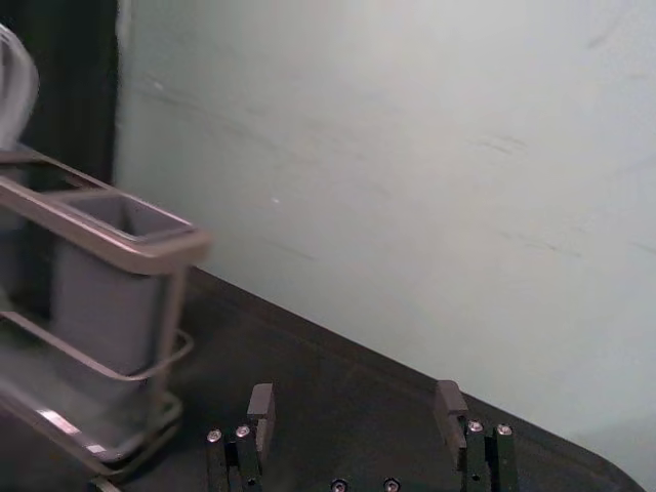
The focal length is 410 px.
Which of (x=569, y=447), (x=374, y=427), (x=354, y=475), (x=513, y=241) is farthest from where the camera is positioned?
(x=513, y=241)

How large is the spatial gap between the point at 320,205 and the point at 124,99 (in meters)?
0.507

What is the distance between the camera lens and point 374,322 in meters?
0.814

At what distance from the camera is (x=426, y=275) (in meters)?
0.755

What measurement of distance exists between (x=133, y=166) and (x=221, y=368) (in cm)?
70.0

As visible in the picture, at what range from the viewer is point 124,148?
91.8 cm

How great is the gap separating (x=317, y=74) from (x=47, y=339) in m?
0.635

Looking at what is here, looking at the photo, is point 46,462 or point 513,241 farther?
point 513,241

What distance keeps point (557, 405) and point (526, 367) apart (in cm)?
8.8

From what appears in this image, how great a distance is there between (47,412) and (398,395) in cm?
30.7

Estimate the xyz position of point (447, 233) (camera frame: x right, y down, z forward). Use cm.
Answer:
(21.5, -2.5, 72.3)

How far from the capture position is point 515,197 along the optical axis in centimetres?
67.0

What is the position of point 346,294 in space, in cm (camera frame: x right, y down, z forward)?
(4.0, 9.7, 82.0)

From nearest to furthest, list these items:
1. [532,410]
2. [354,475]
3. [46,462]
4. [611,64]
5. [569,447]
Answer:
[46,462] < [354,475] < [569,447] < [611,64] < [532,410]

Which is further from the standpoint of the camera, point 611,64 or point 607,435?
point 607,435

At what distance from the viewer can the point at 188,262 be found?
0.227m

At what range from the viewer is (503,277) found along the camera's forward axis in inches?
27.85

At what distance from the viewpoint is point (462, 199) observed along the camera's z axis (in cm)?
70.0

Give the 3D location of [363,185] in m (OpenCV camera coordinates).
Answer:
(0.067, -0.116, 0.755)

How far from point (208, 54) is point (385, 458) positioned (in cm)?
77.4

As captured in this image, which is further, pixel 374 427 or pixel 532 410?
pixel 532 410

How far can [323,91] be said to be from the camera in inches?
29.02

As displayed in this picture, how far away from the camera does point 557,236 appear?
66.2 centimetres
